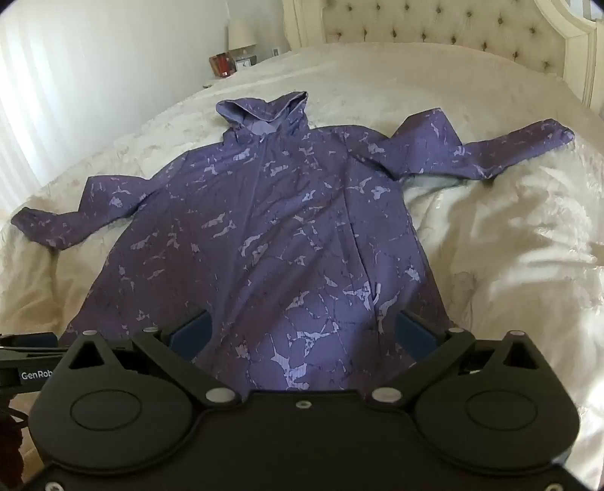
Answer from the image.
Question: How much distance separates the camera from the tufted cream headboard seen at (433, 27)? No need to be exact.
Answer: 95cm

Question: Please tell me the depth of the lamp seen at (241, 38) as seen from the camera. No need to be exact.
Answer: 152cm

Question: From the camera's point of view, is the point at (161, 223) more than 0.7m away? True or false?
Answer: False

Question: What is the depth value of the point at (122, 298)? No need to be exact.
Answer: 30cm

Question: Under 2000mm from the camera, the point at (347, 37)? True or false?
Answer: True

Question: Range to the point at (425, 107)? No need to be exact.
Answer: 59cm

